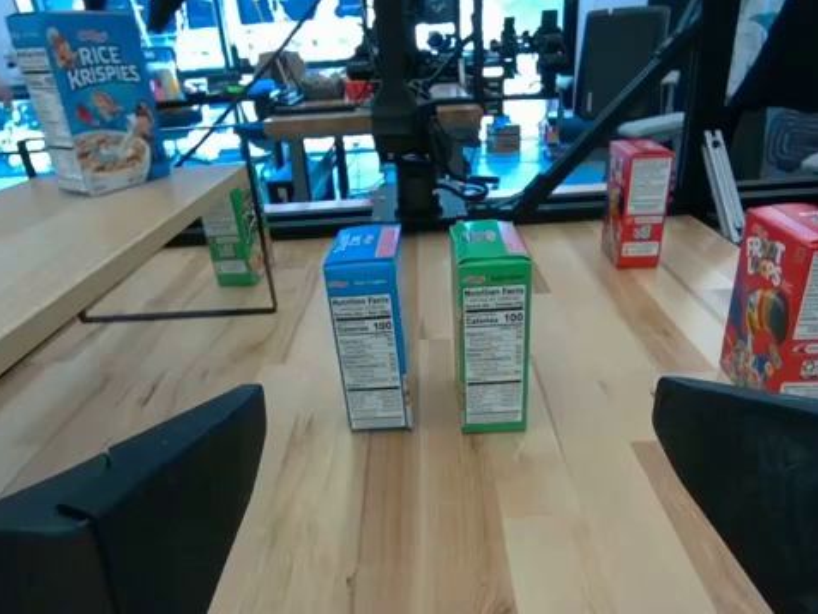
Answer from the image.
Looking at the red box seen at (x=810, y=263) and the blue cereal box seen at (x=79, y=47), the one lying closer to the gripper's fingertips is the red box.
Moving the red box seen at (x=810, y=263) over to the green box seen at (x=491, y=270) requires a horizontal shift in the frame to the left.
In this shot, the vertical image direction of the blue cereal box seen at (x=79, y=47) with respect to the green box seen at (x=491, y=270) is up.
